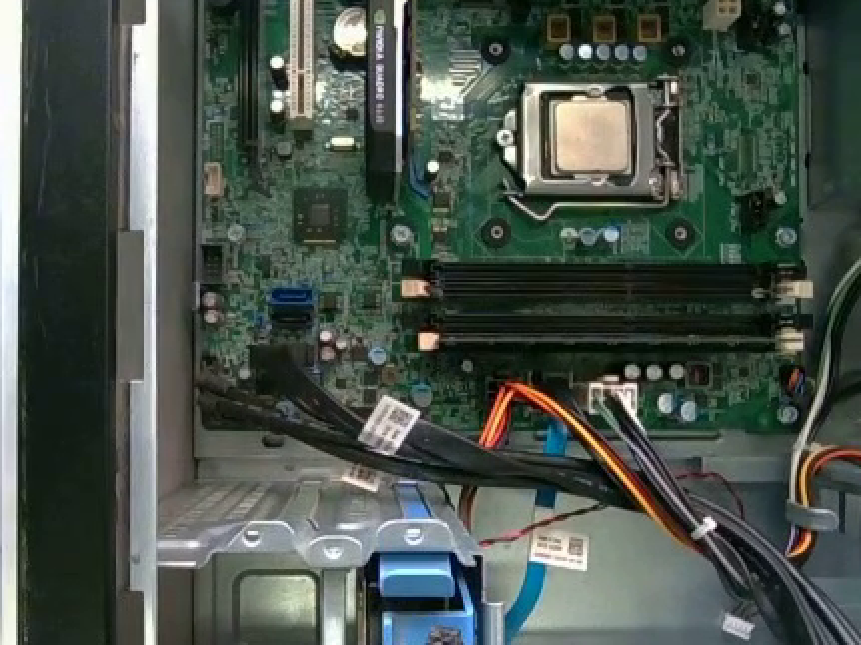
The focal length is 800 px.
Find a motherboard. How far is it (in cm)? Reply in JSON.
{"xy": [502, 106], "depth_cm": 32.0}
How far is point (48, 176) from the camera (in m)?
0.160
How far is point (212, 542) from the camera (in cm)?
18.3
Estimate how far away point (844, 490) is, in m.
0.285
